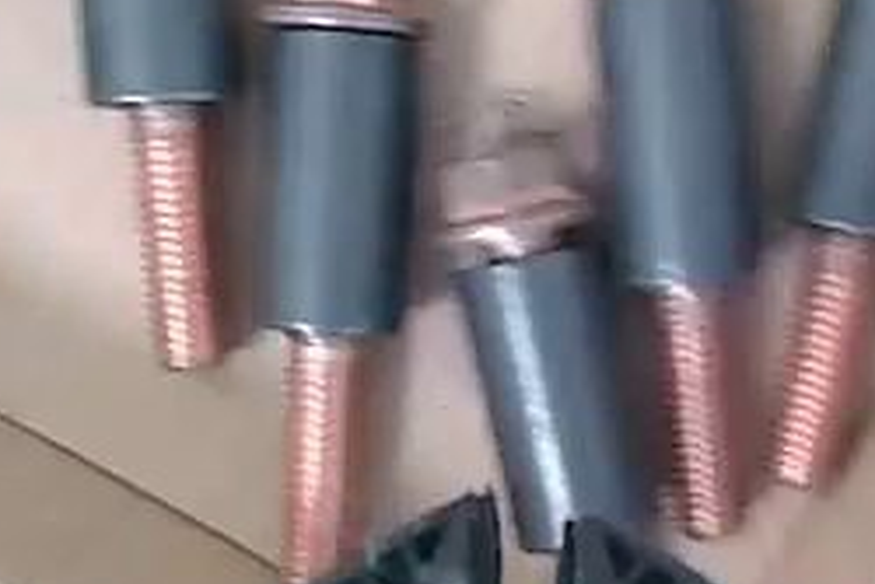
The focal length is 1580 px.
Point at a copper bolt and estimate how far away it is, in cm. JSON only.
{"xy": [845, 264], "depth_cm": 19.5}
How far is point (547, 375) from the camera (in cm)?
18.8
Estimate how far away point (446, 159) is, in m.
0.204
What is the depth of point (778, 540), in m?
0.206
